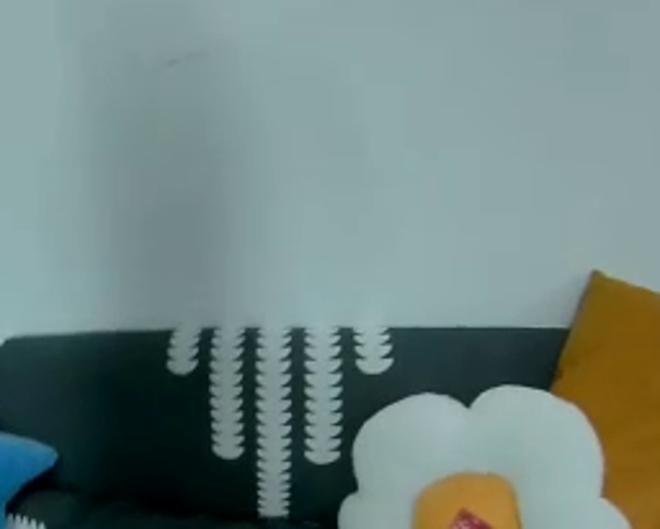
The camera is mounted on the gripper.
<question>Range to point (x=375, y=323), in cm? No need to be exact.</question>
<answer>Estimated at 56 cm.</answer>
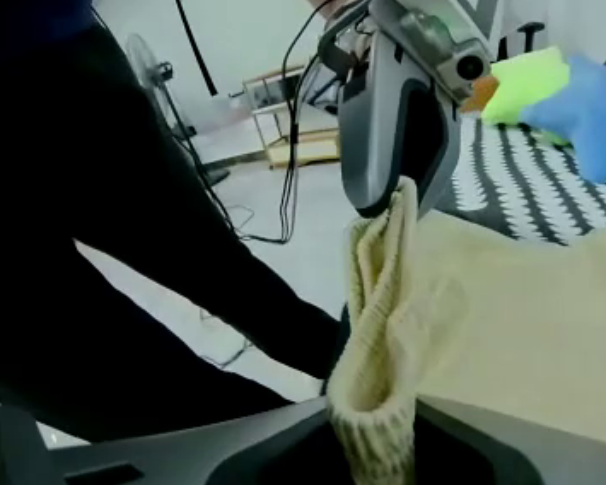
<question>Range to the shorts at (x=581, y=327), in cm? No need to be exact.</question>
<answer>Estimated at 12 cm.</answer>
